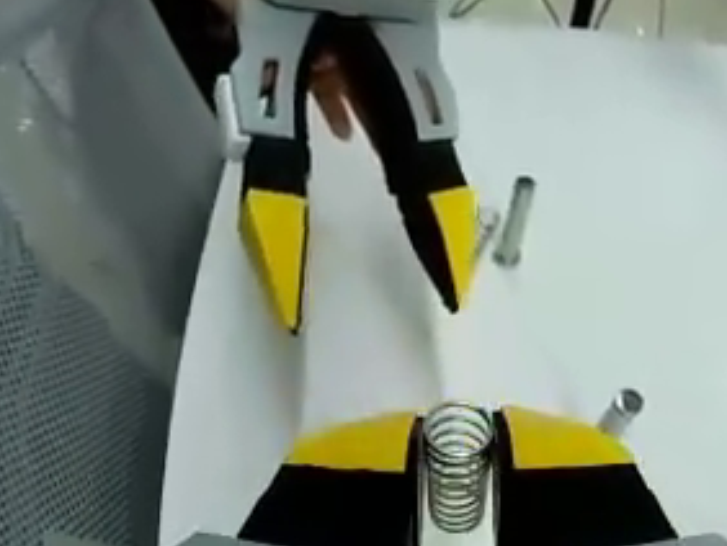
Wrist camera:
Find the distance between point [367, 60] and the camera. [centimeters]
22.0 centimeters
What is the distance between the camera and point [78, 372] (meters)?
0.240 meters
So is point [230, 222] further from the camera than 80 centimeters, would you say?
nope
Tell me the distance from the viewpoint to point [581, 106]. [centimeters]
43.9 centimeters
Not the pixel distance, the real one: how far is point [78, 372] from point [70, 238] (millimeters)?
67 millimeters
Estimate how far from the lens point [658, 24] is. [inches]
100.6 inches
